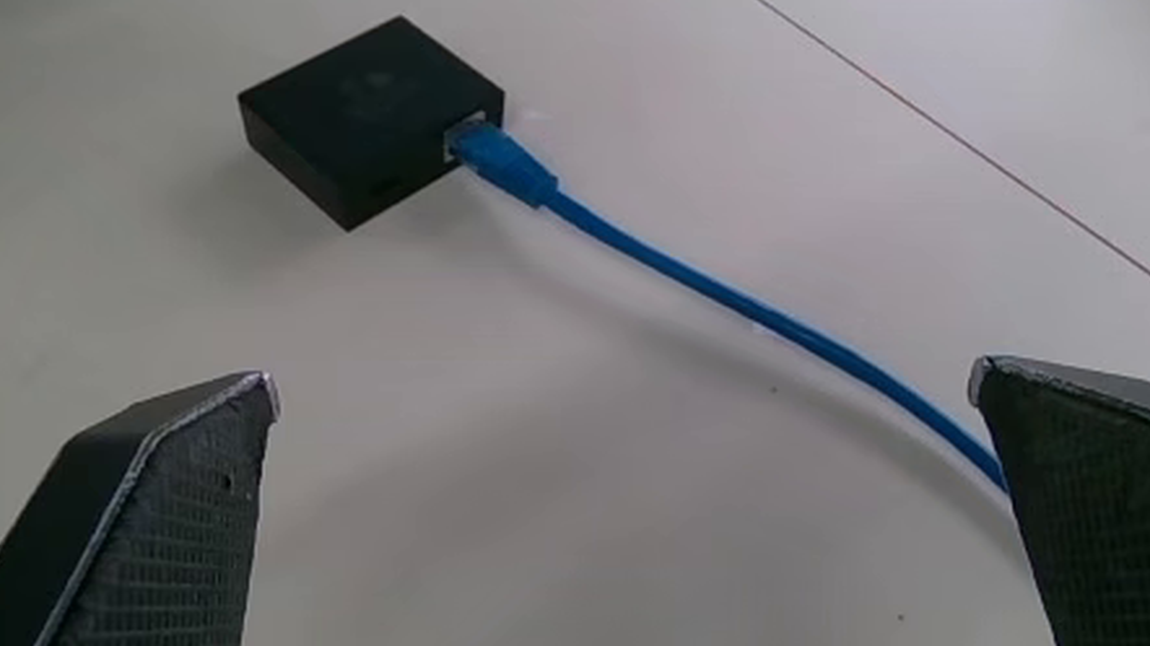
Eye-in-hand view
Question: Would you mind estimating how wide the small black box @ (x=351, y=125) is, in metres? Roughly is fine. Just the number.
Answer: 0.06

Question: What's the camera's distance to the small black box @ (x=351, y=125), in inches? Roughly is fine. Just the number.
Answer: 11

